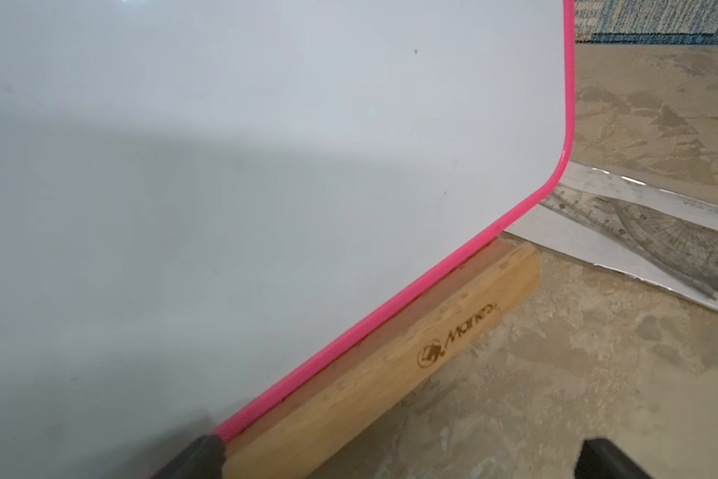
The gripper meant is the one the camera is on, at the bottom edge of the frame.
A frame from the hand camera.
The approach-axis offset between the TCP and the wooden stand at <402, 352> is 2.6 cm.
